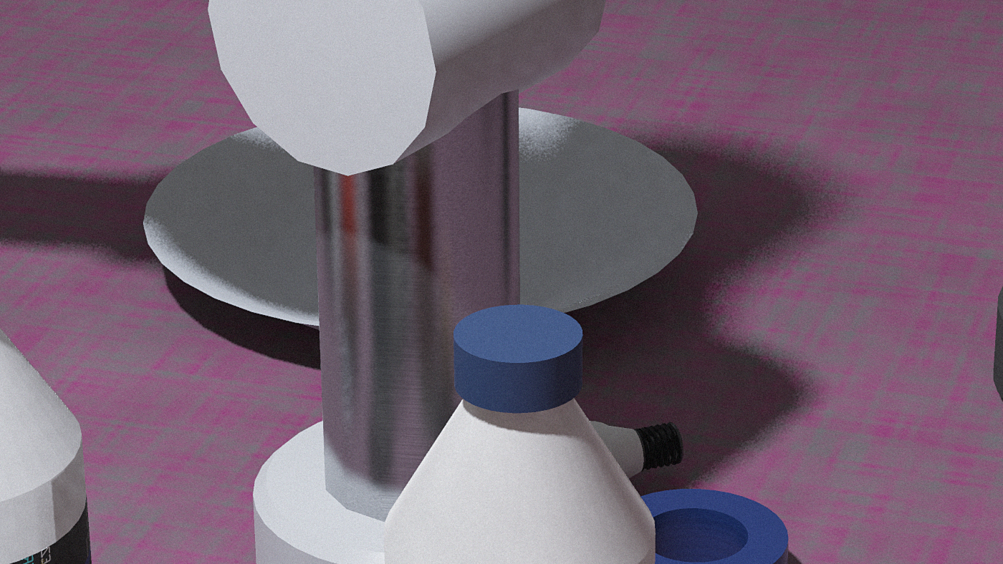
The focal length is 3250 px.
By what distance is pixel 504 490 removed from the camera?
74.9cm

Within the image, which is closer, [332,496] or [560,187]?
[332,496]

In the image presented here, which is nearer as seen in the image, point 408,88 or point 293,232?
point 408,88

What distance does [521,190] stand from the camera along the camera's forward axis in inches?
48.23

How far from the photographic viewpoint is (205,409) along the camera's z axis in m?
1.085

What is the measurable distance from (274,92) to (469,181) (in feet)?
0.196

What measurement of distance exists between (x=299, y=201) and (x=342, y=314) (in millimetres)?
296

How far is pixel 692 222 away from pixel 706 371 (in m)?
0.071

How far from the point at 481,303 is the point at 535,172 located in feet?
1.024

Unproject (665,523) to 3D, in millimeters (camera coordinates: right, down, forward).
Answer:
(50, 73, 985)

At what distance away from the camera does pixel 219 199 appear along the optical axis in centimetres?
120.1

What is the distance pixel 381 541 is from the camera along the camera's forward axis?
36.90 inches

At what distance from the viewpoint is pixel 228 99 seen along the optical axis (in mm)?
1327

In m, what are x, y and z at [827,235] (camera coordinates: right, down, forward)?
(0.120, -0.017, 1.204)

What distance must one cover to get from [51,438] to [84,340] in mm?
338

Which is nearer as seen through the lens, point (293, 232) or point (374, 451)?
point (374, 451)

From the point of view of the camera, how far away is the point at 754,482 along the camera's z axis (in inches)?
40.85

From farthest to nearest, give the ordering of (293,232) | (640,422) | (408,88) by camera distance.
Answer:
(293,232), (640,422), (408,88)

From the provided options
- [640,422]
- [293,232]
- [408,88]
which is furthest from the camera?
[293,232]

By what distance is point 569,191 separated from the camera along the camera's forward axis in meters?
1.217

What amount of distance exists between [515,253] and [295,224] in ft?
0.941

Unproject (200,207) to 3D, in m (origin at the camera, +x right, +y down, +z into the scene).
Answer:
(-0.110, -0.027, 1.191)

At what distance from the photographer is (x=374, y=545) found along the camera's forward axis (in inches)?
36.83
